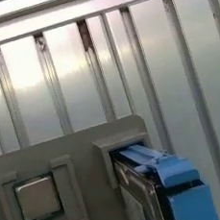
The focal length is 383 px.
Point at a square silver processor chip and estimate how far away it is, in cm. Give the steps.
Position in the image: (37, 199)
Endpoints: (32, 180), (44, 218)
Apparent size = √((44 − 32)² + (218 − 180)²) = 40 px
True size ≈ 3.4 cm
Depth = focal length × true size / apparent size = 383 × 3.4 / 40 = 32.6 cm
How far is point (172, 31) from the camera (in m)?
0.346
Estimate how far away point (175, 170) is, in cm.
17.6
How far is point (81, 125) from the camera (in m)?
0.336
